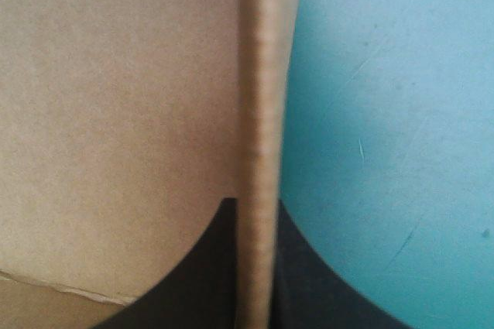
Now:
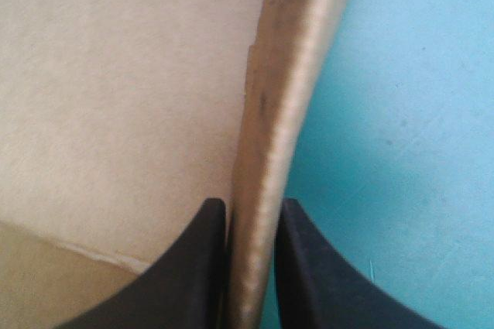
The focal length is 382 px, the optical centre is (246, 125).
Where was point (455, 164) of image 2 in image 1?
[436, 55]
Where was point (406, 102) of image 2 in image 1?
[394, 8]
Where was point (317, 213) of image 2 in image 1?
[328, 109]
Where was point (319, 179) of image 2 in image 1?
[327, 82]
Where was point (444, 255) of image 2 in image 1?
[432, 130]
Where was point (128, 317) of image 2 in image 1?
on the gripper
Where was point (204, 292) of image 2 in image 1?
on the gripper
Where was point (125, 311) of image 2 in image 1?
on the gripper
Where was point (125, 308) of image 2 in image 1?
on the gripper
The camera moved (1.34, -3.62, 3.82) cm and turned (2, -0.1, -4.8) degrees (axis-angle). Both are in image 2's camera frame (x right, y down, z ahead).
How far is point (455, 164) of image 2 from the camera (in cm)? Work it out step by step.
Match in image 1: (436, 55)
Lens distortion: small
With the camera's turn undone = (436, 55) rotated by (-2, 0.1, 4.8) degrees = (440, 85)
Disparity in y = 85 - 164 = -79 px
Pixels from centre = 85 - 125 = -40 px
Depth = (focal length · move down - pixels from centre · move ahead) / disparity = (382 · (-3.62) - (-40) · 3.82) / (-79) = (-1382.84 - (-152.8)) / (-79) = -1230.04 / (-79) = 15.6 cm
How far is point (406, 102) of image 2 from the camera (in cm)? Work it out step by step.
Match in image 1: (394, 8)
Lens distortion: small
With the camera's turn undone = (394, 8) rotated by (-2, 0.1, 4.8) degrees = (402, 35)
Disparity in y = 35 - 102 = -67 px
Pixels from centre = 35 - 125 = -90 px
Depth = (focal length · move down - pixels from centre · move ahead) / disparity = (382 · (-3.62) - (-90) · 3.82) / (-67) = (-1382.84 - (-343.8)) / (-67) = -1039.04 / (-67) = 15.5 cm
